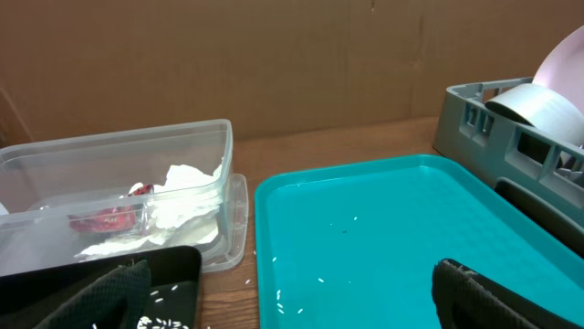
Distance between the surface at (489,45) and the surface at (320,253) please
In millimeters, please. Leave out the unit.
556
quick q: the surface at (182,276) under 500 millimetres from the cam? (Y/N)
Y.
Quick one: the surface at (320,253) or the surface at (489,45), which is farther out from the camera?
surface at (489,45)
